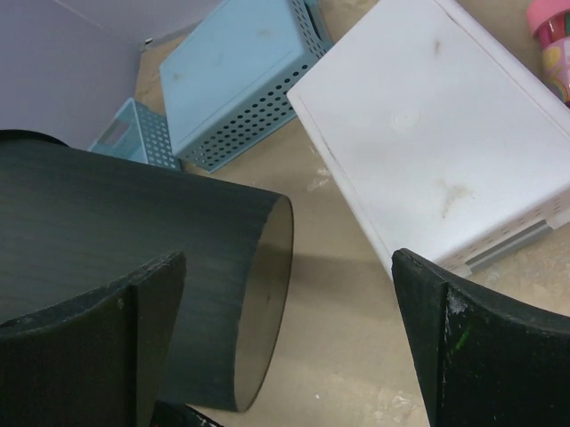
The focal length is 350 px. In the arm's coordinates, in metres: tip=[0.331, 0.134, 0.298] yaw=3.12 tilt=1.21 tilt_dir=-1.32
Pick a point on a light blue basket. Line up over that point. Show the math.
Light blue basket: pixel (228, 77)
Spot straight below the gripper: (424, 276)
Offset right in the image ≈ -0.243 m
Offset up in the image ≈ 0.292 m
Image right, in the arm's axes = (cos(yaw), sin(yaw)) = (cos(3.12), sin(3.12)) = (-1.000, 0.022)
Image up, in the arm's axes = (-sin(yaw), cos(yaw)) = (-0.022, -1.000)
Move = offset right · image right + offset up · image up = -0.243 · (-1.000, 0.022) + 0.292 · (-0.022, -1.000) = (0.237, -0.297) m
Goal = tip + move = (0.331, 0.134) + (0.237, -0.297) = (0.568, -0.163) m
Distance to move = √(0.237² + (-0.297)²) = 0.380 m
Already lined up (within 0.02 m)? 0.380 ≥ 0.02, so no
